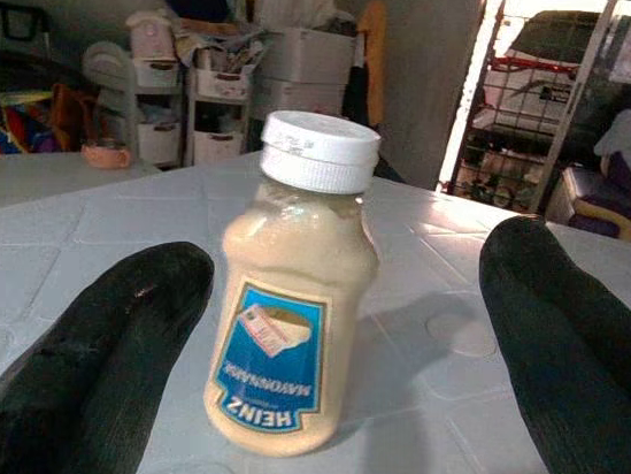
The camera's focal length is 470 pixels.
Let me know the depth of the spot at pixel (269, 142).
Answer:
The depth is 15.6 cm.
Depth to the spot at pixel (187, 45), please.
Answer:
Somewhere near 147.1 cm.
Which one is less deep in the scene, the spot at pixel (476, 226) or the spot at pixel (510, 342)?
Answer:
The spot at pixel (510, 342) sits closer.
